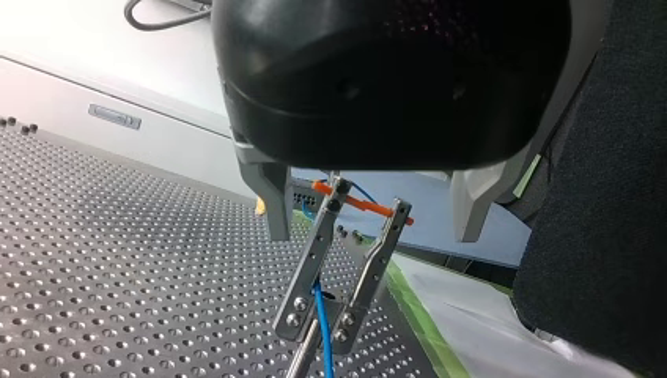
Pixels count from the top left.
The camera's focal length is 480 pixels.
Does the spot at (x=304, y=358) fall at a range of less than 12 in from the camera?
yes
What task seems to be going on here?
Possibly gripping the orange rod on the metal bracket
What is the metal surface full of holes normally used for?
Mounting and fixing equipment
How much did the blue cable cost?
Can't tell from the photo
